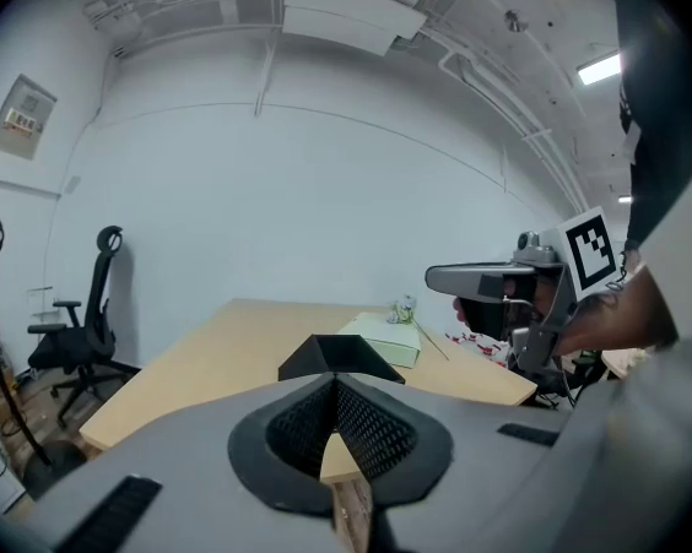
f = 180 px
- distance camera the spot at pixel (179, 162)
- 83.2cm or so.
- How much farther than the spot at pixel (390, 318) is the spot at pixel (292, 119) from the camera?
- The spot at pixel (292, 119) is 36.8cm farther back.
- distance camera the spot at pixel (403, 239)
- That's 132.3cm.
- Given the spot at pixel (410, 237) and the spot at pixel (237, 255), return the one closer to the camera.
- The spot at pixel (237, 255) is closer to the camera.
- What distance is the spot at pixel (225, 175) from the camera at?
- 94.2cm from the camera.
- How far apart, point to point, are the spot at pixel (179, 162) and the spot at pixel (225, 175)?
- The distance is about 36.2cm.
